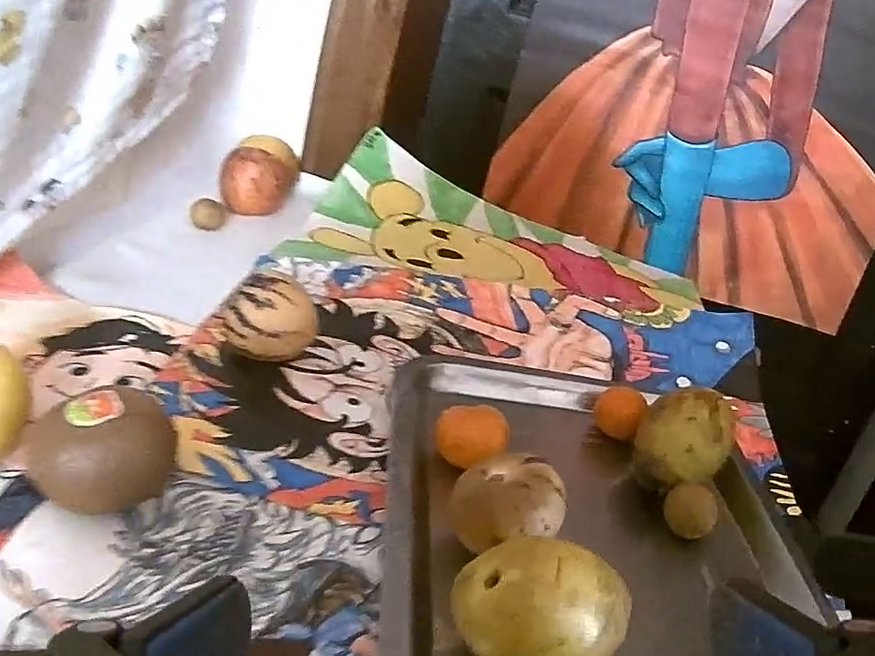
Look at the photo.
The arm must reach the striped fruit at 269,318, starting from the yellow pear; which direction across the image is that, right or left? Answer: left
Starting at the yellow pear in the picture, which horizontal direction leads toward the striped fruit at 269,318, left or right? Answer: left
